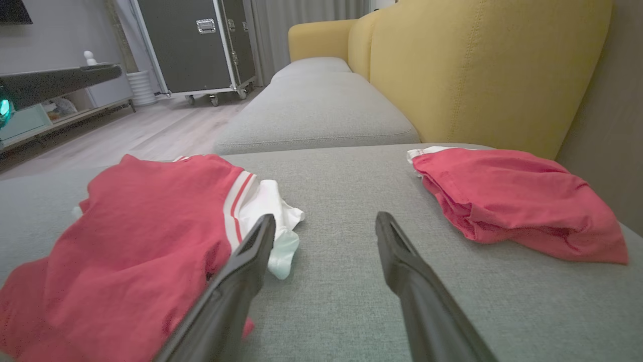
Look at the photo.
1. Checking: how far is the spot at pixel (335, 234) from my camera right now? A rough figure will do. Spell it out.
ten inches
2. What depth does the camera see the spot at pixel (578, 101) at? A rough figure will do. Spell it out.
twenty inches
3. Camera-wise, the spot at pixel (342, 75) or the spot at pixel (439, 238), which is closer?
the spot at pixel (439, 238)
